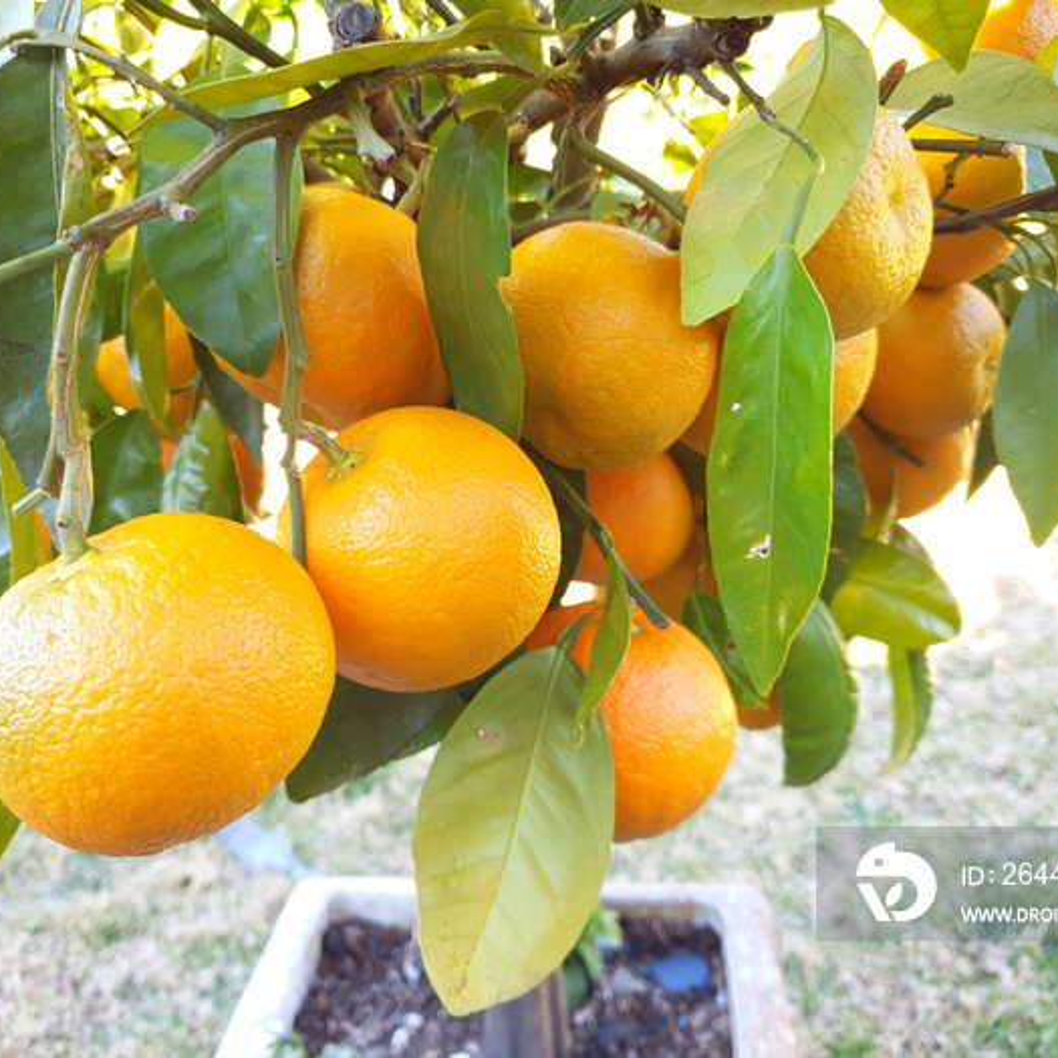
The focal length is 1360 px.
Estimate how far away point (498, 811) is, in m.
0.36
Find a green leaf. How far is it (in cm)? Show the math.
Pixel: (772, 462)
Edge pixels: (760, 692), (784, 248)
Apparent size = √((784 - 760)² + (692 - 248)²) = 445 px
Physical size ≈ 10.0 cm
Depth = focal length × physical size / apparent size = 1360 × 10.0 / 445 = 30.6 cm
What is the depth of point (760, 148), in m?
0.33
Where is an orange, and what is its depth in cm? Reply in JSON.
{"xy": [150, 684], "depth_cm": 29.7}
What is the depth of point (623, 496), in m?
0.41
